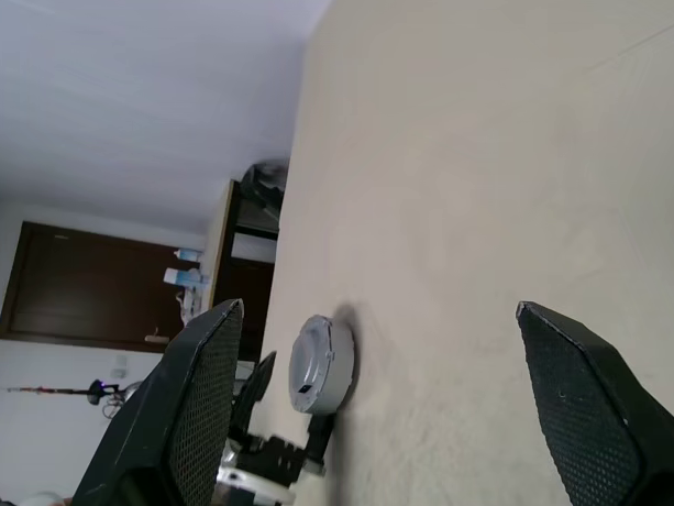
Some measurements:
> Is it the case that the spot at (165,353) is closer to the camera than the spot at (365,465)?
yep
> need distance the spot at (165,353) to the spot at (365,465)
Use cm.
28.2
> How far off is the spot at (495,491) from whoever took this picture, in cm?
19.4
